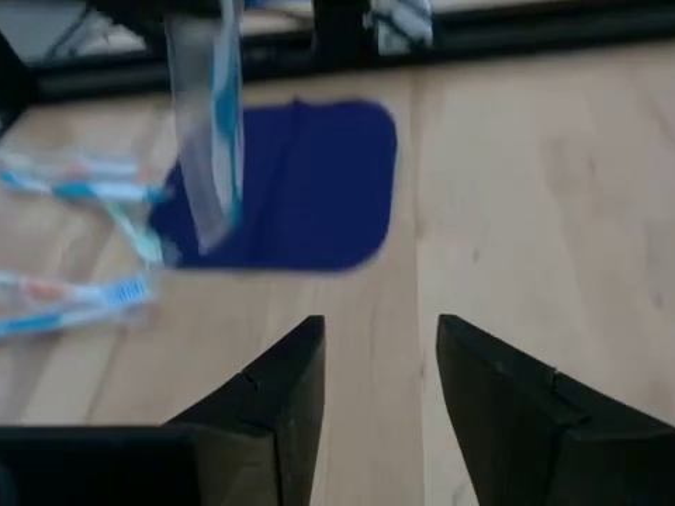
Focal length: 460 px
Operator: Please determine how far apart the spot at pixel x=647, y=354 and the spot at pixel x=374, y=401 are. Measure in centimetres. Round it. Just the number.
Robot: 14
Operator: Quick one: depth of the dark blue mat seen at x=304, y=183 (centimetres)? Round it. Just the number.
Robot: 35
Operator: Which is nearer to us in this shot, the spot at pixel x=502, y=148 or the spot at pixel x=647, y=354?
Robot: spot at pixel x=647, y=354
